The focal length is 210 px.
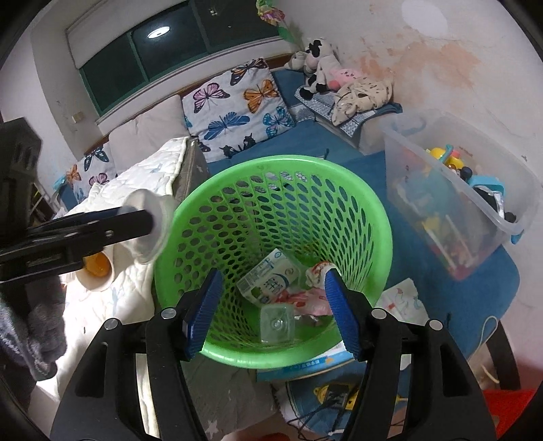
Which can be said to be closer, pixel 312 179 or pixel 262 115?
pixel 312 179

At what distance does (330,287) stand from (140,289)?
0.219 meters

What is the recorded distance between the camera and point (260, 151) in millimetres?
1054

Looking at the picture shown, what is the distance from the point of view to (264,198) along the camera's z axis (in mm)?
345

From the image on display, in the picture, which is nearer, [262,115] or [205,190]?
[205,190]

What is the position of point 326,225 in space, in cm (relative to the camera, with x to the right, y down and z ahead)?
(8.7, 1.1, 33.6)

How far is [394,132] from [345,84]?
1.906 ft

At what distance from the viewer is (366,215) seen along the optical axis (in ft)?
0.744

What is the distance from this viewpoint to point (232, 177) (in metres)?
0.306

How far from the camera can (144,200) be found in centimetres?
14.5

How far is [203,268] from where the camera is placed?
0.299 metres

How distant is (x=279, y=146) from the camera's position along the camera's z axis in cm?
103.8

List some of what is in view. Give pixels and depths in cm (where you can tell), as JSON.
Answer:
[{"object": "milk carton", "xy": [268, 278], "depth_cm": 36.6}, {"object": "orange cup", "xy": [97, 265], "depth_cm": 22.4}, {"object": "clear toy bin", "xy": [458, 197]}, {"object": "clear plastic bottle", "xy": [277, 324]}]

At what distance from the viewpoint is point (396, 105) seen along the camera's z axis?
0.670 m

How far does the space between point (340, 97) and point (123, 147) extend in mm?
1269

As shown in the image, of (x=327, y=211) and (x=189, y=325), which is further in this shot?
(x=327, y=211)

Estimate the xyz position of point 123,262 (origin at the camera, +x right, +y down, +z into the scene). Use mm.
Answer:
(-222, 64, 247)

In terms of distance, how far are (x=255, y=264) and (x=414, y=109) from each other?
2.646 feet
